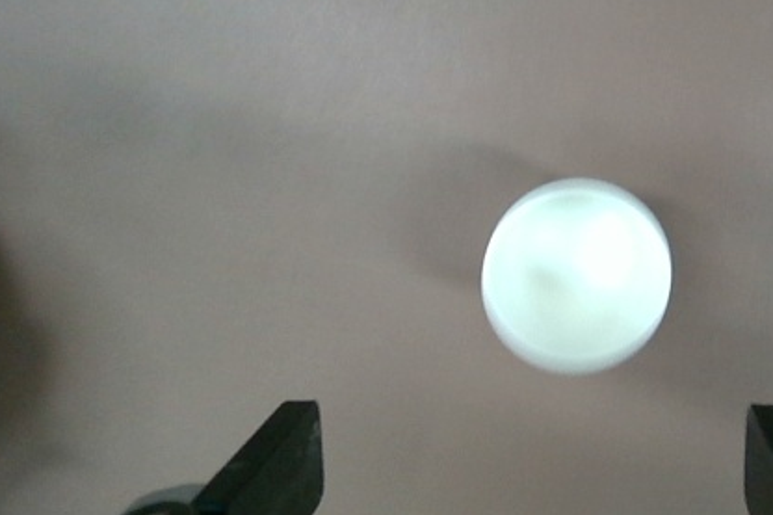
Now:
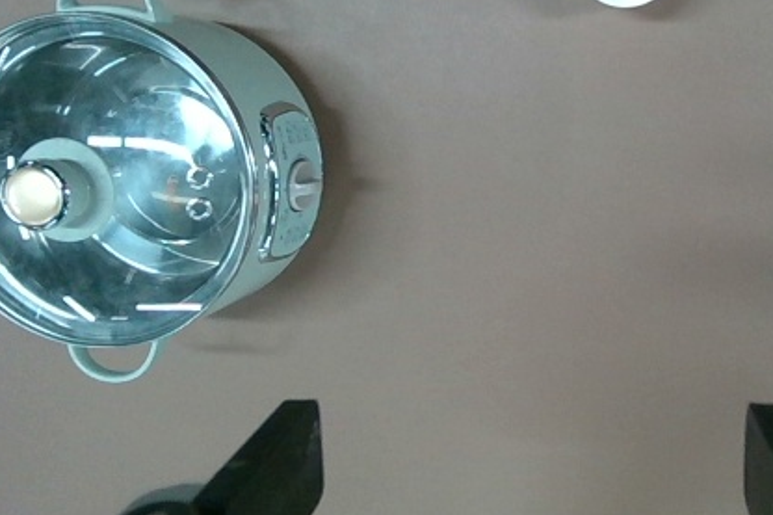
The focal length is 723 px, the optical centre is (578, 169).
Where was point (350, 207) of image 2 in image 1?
[22, 489]
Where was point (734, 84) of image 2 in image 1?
[691, 449]
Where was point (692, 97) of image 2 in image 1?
[622, 453]
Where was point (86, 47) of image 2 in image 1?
out of view
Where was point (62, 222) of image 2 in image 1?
out of view
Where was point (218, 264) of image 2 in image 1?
out of view
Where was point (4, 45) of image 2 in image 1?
out of view
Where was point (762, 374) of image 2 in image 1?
out of view
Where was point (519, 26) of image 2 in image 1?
[383, 279]
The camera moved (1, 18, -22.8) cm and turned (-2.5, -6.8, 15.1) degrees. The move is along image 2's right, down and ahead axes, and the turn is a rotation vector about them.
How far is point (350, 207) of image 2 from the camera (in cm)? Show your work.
Match in image 1: (22, 489)
Lens distortion: small
With the camera's turn undone = (22, 489) rotated by (2.5, 6.8, -15.1) degrees = (243, 542)
Parallax in y = 542 - 207 = 335 px
Pixels from centre = 542 - 169 = 373 px
Depth = (focal length * move down - pixels from centre * move ahead) / parallax = (723 * 18 - 373 * (-22.8)) / 335 = (13014 - (-8504.4)) / 335 = 21518.4 / 335 = 64.2 cm
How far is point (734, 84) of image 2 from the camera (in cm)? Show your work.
Match in image 1: (691, 449)
Lens distortion: small
With the camera's turn undone = (691, 449) rotated by (2.5, 6.8, -15.1) degrees = (845, 371)
Parallax in y = 371 - 84 = 287 px
Pixels from centre = 371 - 169 = 202 px
Depth = (focal length * move down - pixels from centre * move ahead) / parallax = (723 * 18 - 202 * (-22.8)) / 287 = (13014 - (-4605.6)) / 287 = 17619.6 / 287 = 61.4 cm
